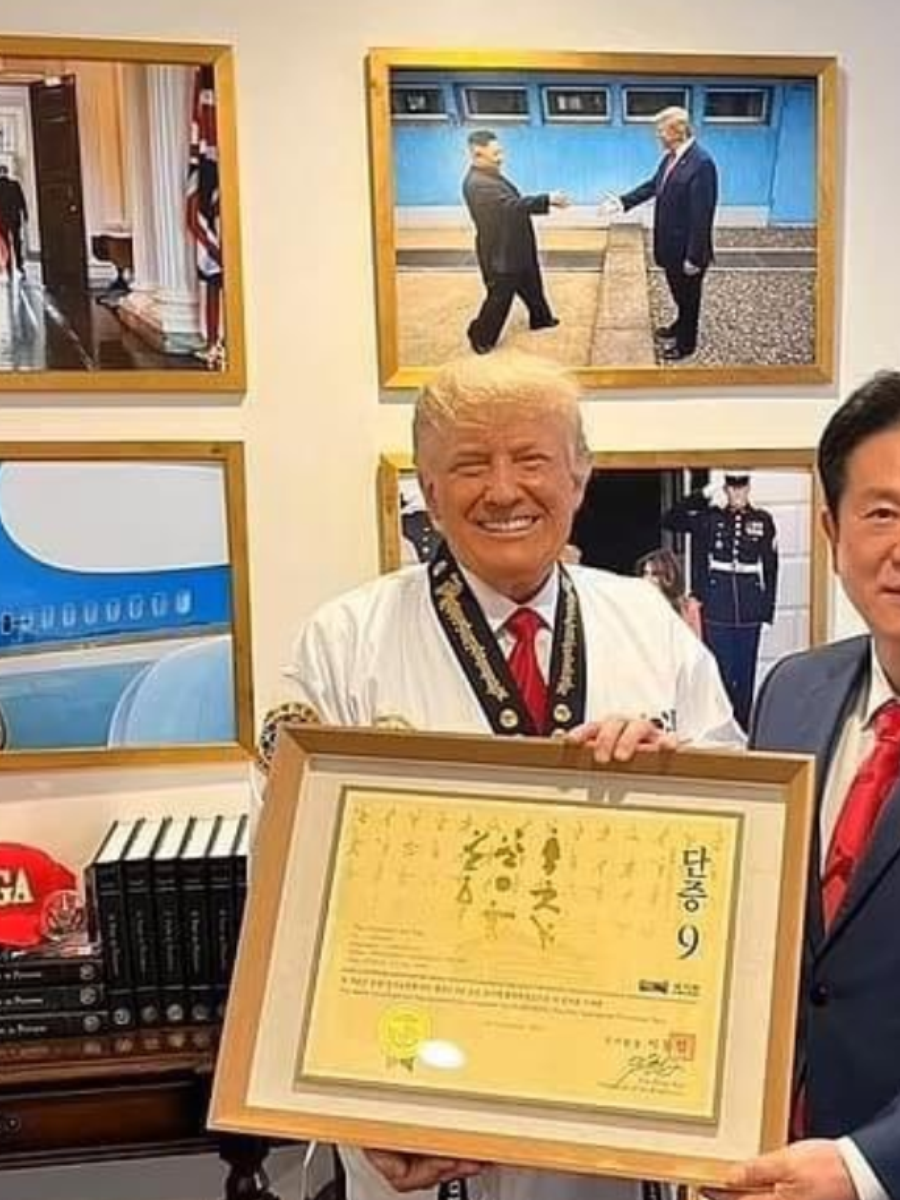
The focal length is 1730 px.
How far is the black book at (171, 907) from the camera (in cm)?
255.3
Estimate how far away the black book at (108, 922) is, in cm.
252.5
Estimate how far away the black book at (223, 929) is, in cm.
257.0
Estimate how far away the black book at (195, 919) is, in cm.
256.2
